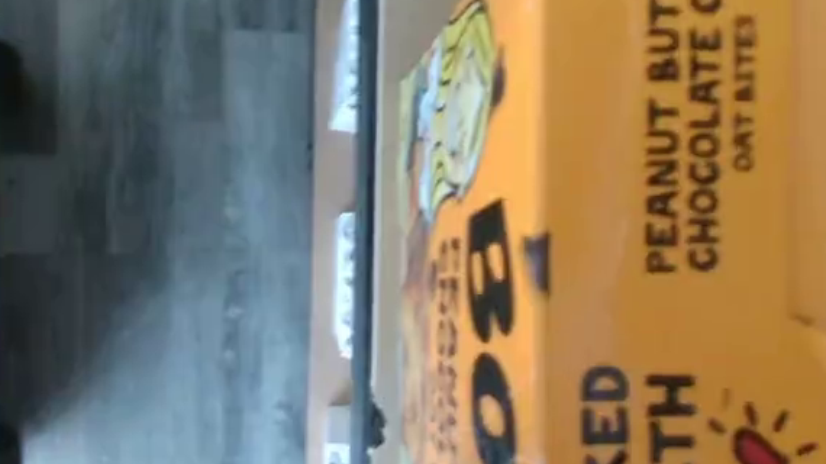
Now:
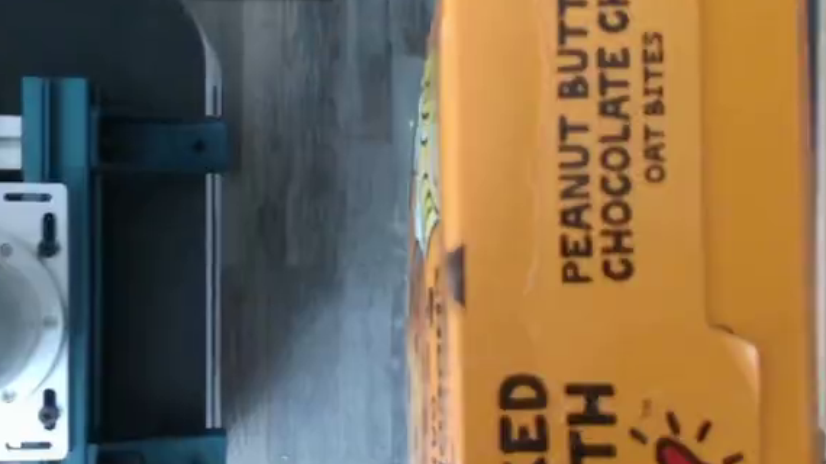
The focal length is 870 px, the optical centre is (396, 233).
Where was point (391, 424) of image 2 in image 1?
[223, 420]
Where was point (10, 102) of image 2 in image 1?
out of view
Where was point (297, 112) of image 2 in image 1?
[119, 88]
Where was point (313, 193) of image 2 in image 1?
[137, 175]
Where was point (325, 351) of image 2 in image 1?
[150, 344]
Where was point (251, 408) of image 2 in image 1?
[68, 406]
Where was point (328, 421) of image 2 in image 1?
[153, 418]
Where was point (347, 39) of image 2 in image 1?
[172, 11]
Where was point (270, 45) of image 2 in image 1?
[88, 17]
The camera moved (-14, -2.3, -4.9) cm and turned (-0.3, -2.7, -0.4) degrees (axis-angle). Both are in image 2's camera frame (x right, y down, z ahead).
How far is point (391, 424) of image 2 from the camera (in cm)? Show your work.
In image 1: (223, 420)
Lens distortion: small
With the camera's turn undone = (223, 420) rotated by (0.3, 2.7, 0.4) degrees = (264, 413)
Disparity in x = 264 − 391 = -127 px
Pixels from centre = 264 − 396 = -132 px
Depth = (focal length × move right − pixels from centre × move ahead) ÷ disparity = (870 × (-14) − (-132) × (-4.9)) ÷ (-127) = (-12180 − 646.8) ÷ (-127) = -12826.8 ÷ (-127) = 101.0 cm
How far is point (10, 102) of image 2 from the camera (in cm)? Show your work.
In image 1: out of view, so can't triangulate
Depth ≈ 67.1 cm
